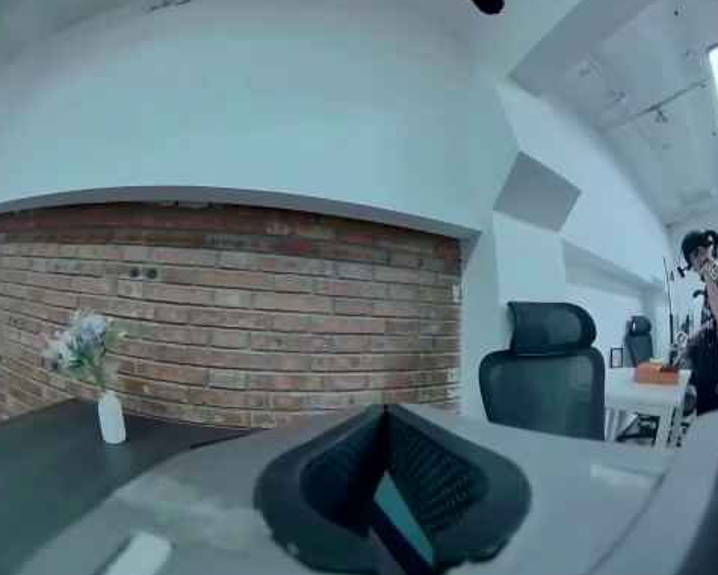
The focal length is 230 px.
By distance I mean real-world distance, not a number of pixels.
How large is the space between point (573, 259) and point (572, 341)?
648 mm

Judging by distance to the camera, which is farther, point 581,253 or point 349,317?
point 581,253

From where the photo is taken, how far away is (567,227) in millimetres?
780

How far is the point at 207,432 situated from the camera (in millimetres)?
517

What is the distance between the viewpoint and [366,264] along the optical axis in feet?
2.416

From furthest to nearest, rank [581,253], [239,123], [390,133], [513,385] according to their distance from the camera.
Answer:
[581,253] > [390,133] > [239,123] > [513,385]

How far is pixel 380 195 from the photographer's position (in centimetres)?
63.2

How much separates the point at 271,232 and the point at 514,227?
81.2 centimetres

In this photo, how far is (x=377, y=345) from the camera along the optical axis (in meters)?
0.708

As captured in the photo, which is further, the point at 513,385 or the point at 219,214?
the point at 219,214

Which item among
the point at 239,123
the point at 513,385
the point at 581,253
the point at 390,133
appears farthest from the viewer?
the point at 581,253

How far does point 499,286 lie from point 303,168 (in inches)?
26.68

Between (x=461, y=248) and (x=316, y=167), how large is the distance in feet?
1.965

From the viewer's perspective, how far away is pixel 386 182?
0.643 metres

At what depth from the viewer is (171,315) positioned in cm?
58.5

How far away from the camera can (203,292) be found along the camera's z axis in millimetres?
616

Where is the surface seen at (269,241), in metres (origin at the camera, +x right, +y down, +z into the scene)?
(-0.276, -0.142, 0.678)

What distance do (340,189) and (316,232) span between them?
0.542ft

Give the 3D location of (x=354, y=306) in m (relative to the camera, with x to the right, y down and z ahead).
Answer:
(-0.014, 0.059, 0.709)

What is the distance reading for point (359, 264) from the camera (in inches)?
28.77

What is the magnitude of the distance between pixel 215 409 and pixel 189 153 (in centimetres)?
74.4

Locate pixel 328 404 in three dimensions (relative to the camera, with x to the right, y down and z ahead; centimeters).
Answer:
(-9.5, 35.6, 65.0)
